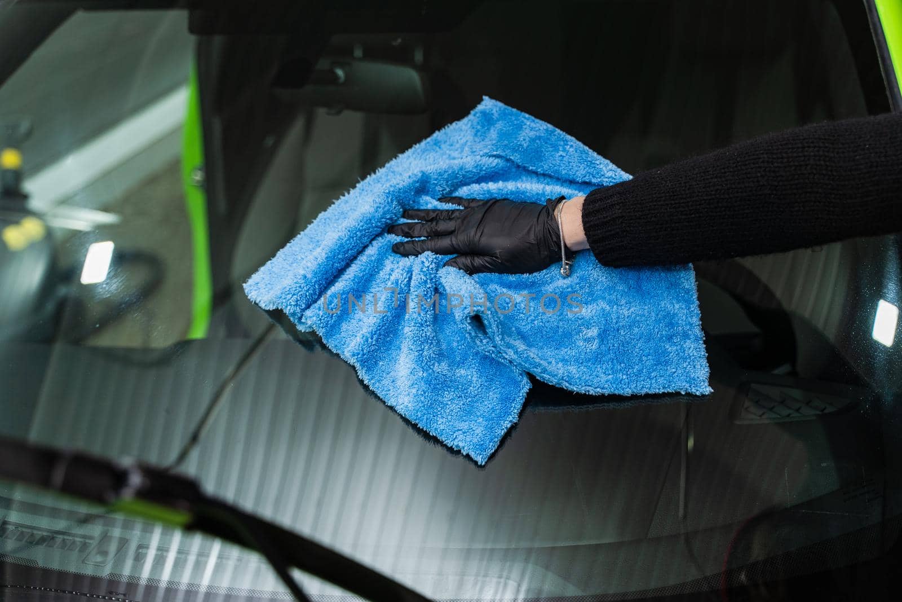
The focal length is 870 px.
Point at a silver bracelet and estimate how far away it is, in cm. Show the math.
Pixel: (563, 246)
Opposite edges: (558, 203), (566, 275)
Size in pixels = √((566 - 558)² + (275 - 203)²) = 72 px
Real size ≈ 7.2 cm
Depth = focal length × real size / size in pixels = 870 × 7.2 / 72 = 87.0 cm
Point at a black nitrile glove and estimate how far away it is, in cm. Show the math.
Pixel: (485, 234)
Opposite edges: (389, 231), (558, 238)
Size in pixels = √((558 - 389)² + (238 - 231)²) = 169 px
Real size ≈ 17.0 cm
Depth = focal length × real size / size in pixels = 870 × 17.0 / 169 = 87.5 cm
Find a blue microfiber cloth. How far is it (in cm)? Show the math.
Pixel: (461, 329)
Opposite edges: (281, 250), (699, 333)
Size in pixels = √((699 - 281)² + (333 - 250)²) = 426 px
Real size ≈ 40.9 cm
Depth = focal length × real size / size in pixels = 870 × 40.9 / 426 = 83.5 cm
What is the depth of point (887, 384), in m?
0.781
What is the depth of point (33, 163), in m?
0.916
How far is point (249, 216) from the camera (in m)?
0.892
